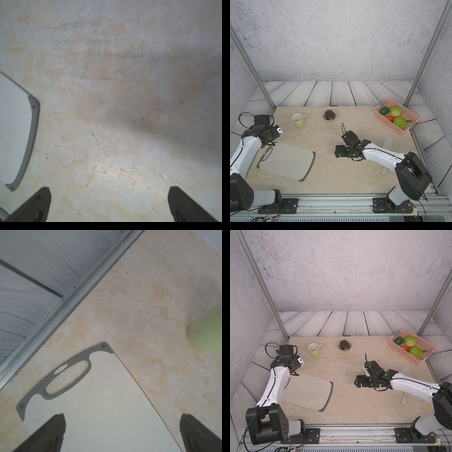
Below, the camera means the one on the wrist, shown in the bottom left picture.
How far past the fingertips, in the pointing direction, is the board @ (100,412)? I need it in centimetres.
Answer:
9.5 centimetres.
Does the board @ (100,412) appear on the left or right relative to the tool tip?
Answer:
Left.
